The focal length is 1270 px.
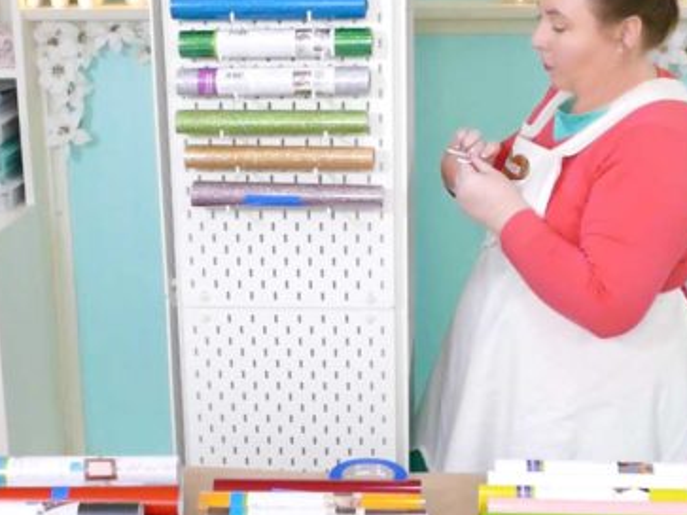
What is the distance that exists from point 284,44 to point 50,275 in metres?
1.25

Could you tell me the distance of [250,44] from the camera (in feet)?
6.70

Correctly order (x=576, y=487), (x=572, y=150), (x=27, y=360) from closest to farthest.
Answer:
(x=576, y=487) → (x=572, y=150) → (x=27, y=360)

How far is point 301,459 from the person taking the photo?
2.30m

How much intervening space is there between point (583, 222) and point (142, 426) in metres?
1.65

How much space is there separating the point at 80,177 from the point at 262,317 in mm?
981

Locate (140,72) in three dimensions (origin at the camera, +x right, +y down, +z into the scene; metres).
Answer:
(-0.46, -0.42, 2.95)

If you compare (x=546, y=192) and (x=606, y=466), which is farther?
(x=546, y=192)

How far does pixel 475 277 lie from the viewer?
222 centimetres

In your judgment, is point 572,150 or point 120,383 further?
point 120,383

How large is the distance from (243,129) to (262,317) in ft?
1.12

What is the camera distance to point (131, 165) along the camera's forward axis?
3023 millimetres

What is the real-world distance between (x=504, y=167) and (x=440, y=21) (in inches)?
28.0

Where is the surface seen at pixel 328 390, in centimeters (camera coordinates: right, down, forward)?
(-3, 24, 226)

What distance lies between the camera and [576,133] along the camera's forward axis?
204 cm

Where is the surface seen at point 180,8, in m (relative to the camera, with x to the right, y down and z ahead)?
(-0.26, -0.40, 2.05)

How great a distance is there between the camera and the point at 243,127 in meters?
2.08

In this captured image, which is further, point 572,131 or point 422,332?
point 422,332

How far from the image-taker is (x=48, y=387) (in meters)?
3.09

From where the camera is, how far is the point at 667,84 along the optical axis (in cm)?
199

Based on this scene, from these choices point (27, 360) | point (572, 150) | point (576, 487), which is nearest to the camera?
point (576, 487)

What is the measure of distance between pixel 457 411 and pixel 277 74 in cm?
65

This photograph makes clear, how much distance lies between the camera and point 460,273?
9.92 ft
